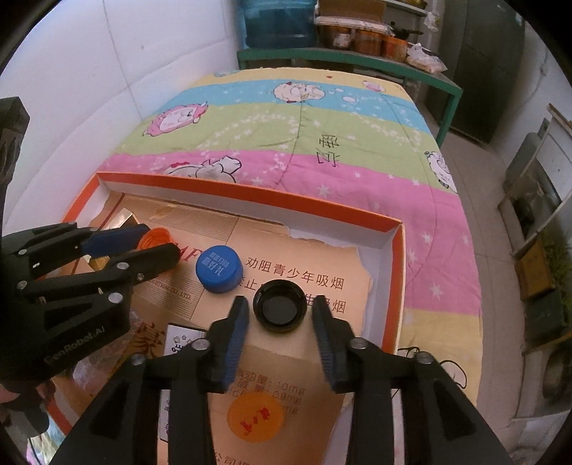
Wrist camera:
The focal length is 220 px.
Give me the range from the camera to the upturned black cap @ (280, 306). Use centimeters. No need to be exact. 12 cm
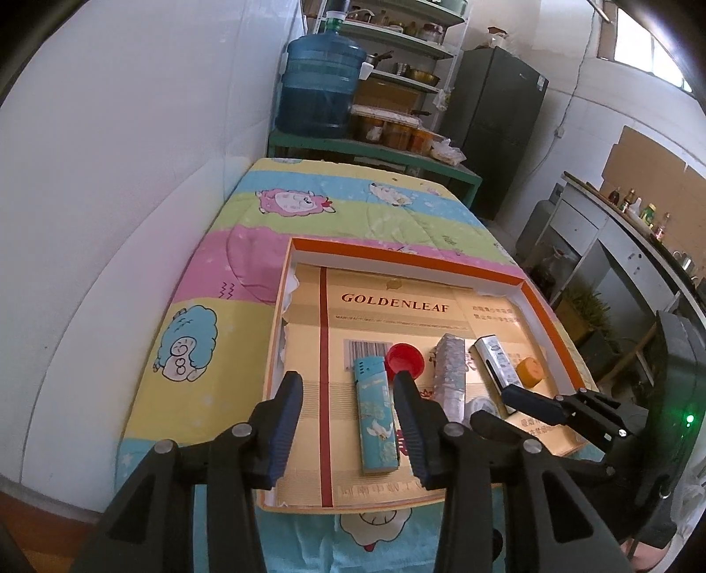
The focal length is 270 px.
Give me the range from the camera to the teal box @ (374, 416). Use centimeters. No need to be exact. 16 cm
